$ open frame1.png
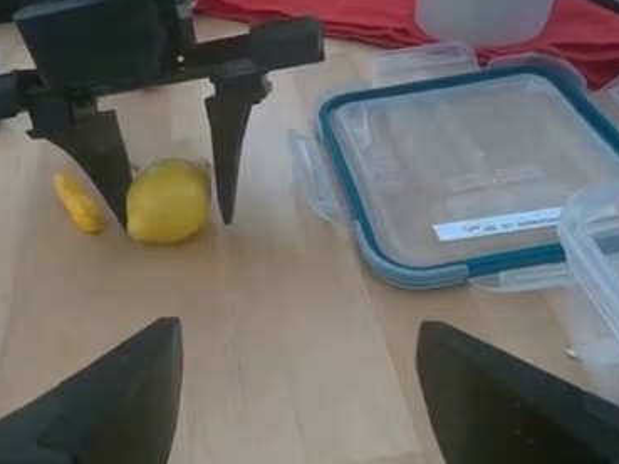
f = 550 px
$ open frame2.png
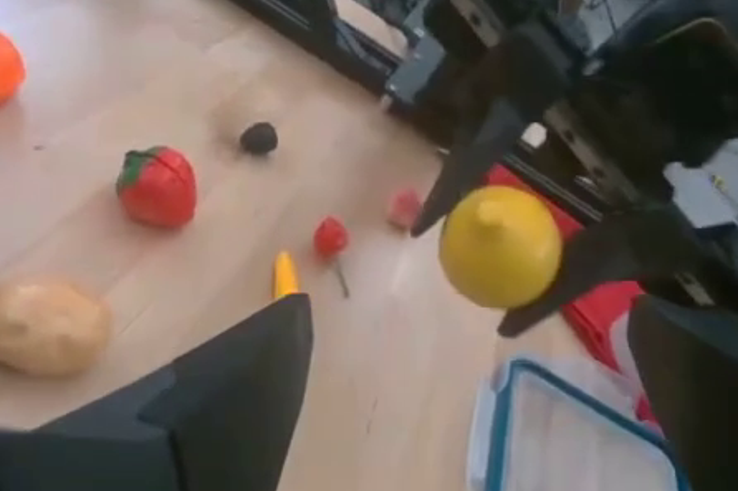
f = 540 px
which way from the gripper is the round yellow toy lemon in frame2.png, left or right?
right

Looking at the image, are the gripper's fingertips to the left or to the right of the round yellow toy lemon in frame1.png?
right

